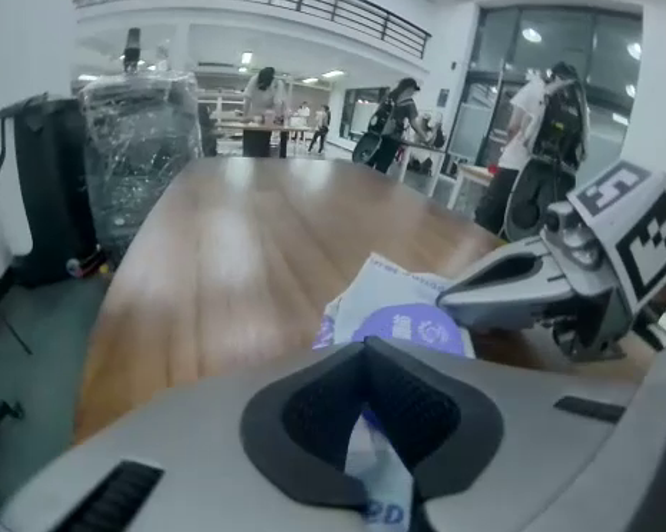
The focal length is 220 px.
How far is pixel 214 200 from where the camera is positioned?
32.3cm

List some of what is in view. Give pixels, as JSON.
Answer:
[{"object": "hall", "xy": [536, 125]}]

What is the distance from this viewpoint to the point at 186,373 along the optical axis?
12.3 cm

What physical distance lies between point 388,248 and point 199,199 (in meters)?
0.310

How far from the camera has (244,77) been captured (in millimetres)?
3703

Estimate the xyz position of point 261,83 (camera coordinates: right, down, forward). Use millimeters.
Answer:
(-798, -1833, 1718)

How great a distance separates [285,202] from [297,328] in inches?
9.88

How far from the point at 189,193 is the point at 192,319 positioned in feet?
0.922

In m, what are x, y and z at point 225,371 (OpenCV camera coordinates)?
(-0.070, 0.069, 0.131)

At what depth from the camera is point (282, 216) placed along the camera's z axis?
31.4cm

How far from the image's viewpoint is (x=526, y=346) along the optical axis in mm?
166

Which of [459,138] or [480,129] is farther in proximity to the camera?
[459,138]

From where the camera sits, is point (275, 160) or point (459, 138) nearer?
point (275, 160)

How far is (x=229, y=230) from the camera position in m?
0.262

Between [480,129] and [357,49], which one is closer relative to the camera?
[357,49]

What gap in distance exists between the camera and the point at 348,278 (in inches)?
8.76

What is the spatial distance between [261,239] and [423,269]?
201mm

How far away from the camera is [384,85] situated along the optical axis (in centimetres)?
416.1
